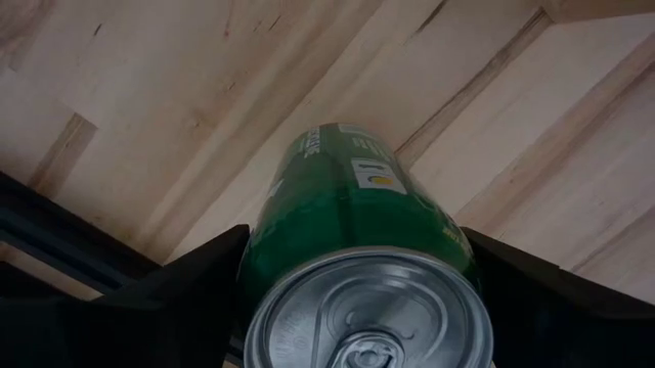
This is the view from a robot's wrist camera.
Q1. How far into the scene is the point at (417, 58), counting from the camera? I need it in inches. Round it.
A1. Approximately 7 inches

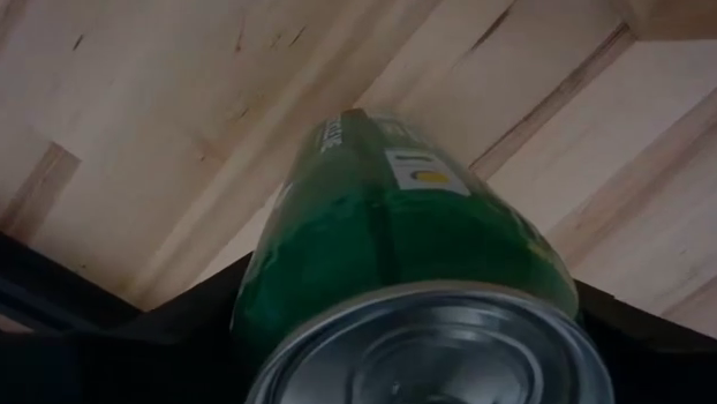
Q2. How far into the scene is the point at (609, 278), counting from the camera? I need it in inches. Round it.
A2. Approximately 8 inches

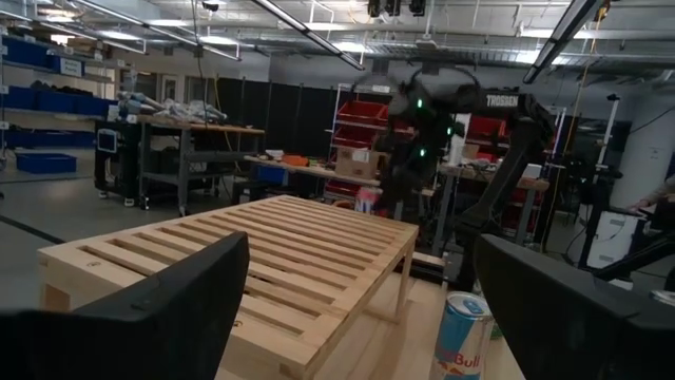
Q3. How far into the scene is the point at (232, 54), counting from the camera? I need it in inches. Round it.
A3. Approximately 197 inches

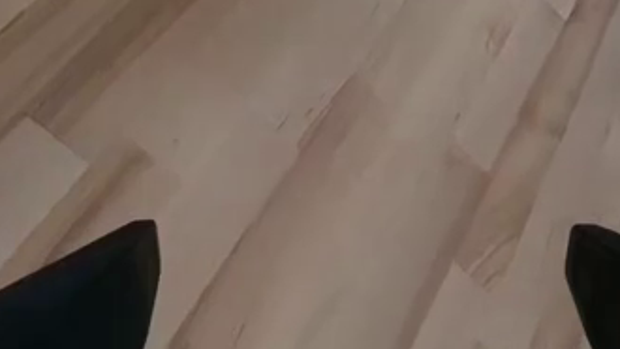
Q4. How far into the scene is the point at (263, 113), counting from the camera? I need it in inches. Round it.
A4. Approximately 15 inches

